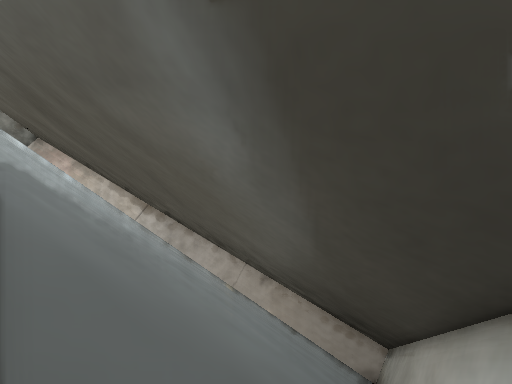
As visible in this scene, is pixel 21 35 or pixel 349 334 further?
pixel 349 334

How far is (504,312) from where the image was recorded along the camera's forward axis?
317 mm

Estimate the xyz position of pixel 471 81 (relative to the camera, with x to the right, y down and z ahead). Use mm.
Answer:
(111, -57, 136)

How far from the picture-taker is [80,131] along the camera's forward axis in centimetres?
99.1

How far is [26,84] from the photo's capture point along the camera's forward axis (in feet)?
2.691

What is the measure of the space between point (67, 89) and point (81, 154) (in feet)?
4.646

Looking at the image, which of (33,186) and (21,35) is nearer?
(33,186)

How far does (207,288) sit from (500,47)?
8.34 inches

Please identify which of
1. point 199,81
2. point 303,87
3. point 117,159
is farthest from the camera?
point 117,159

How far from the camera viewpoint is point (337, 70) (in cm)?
17.4

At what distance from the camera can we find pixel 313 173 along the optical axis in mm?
299

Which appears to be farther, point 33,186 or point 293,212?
point 293,212

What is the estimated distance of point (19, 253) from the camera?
0.116 ft

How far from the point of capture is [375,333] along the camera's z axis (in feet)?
3.393

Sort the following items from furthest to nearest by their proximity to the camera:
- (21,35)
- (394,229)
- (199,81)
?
1. (21,35)
2. (394,229)
3. (199,81)

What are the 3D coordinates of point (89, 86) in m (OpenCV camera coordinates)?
(-0.310, -0.196, 0.490)

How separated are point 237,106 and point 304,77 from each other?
97 millimetres

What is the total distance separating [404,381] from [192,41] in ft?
2.888

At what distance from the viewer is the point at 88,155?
5.173ft

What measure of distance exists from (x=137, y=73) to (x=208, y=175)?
0.236 metres

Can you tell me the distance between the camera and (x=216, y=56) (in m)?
0.228

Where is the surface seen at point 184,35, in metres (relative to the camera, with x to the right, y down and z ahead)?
(-0.062, -0.136, 0.229)

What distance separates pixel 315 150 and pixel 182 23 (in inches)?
6.33
